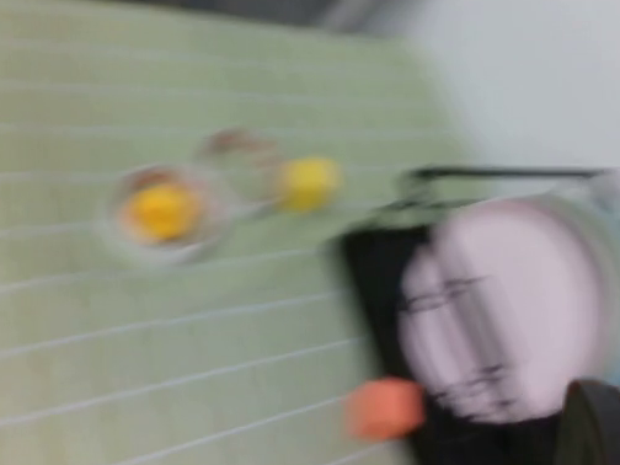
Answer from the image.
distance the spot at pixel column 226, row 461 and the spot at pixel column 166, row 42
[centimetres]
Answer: approximately 42.6 centimetres
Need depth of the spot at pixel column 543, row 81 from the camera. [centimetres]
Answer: approximately 87.2 centimetres
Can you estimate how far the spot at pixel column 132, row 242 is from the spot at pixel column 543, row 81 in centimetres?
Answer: approximately 53.2 centimetres
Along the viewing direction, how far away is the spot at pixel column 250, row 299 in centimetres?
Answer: approximately 63.6 centimetres
